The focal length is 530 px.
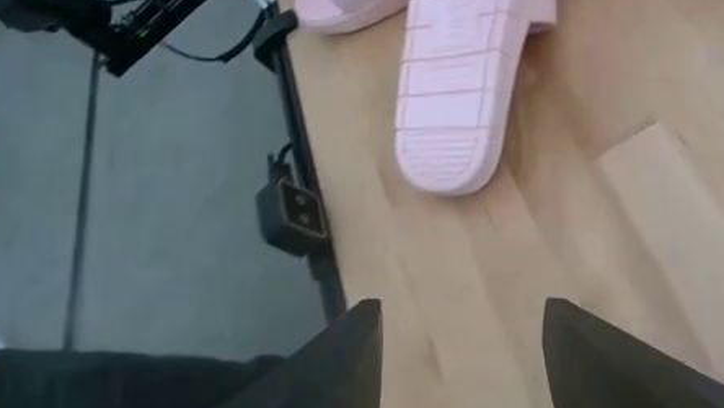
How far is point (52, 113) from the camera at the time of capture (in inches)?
129.71

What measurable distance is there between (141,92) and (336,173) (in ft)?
8.420

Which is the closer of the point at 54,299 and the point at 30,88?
the point at 54,299

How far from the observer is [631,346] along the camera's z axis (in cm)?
7.7

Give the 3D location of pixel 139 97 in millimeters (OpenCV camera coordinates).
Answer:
(-1074, -517, 2724)

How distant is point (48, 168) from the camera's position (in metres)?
3.020

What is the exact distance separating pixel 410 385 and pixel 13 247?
3.136 m

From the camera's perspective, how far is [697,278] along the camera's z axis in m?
0.260

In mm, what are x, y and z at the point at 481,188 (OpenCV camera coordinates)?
(82, -10, 356)

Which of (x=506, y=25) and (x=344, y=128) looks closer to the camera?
(x=506, y=25)

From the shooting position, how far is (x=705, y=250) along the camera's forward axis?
26.2 centimetres

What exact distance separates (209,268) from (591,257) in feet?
5.719

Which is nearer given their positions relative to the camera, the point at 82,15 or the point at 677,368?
the point at 677,368

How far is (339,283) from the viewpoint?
1.328 ft

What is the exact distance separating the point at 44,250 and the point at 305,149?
104.39 inches

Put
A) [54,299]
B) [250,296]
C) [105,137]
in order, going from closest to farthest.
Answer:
[250,296], [54,299], [105,137]

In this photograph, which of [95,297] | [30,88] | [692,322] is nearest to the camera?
[692,322]

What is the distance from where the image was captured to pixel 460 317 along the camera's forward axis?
33.3 cm

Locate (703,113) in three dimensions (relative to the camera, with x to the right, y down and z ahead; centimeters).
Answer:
(19.8, -5.3, 28.9)

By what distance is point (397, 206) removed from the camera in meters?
0.399

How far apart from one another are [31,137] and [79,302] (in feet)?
4.885

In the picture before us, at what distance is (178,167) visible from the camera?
2.274 meters

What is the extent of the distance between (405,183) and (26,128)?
12.113 ft
